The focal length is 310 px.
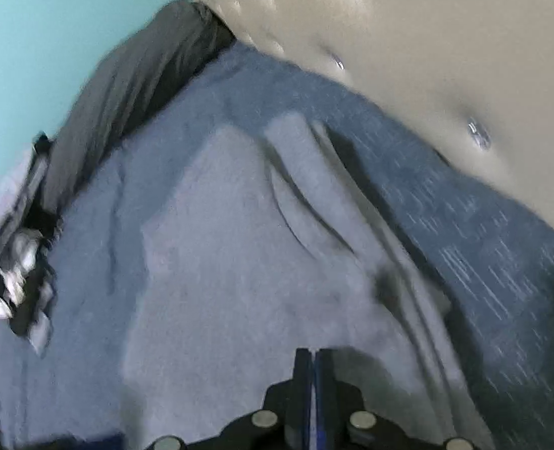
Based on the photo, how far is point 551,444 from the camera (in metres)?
0.08

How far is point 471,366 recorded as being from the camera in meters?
0.13

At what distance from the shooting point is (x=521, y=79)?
96 millimetres

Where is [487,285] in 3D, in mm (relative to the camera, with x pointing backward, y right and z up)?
(-142, 116, -29)

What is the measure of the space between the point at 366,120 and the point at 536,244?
191 millimetres

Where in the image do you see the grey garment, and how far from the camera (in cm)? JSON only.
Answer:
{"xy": [233, 276], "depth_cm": 21.7}

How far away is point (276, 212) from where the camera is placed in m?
0.22

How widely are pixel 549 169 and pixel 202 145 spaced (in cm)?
47.9

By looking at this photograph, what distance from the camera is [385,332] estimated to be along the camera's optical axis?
0.14m

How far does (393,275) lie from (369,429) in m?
0.10

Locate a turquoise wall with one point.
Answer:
(11, 44)

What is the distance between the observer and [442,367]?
12.5cm

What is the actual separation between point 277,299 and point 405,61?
182mm

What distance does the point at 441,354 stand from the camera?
13.0 cm

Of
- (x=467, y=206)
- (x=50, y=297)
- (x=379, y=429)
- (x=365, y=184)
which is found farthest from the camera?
(x=50, y=297)

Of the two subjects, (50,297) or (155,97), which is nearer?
(50,297)

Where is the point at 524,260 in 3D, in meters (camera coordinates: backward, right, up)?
(-0.134, 0.137, -0.014)

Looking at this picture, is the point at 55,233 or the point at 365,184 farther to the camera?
the point at 55,233

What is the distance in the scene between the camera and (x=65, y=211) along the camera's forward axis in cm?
82.7
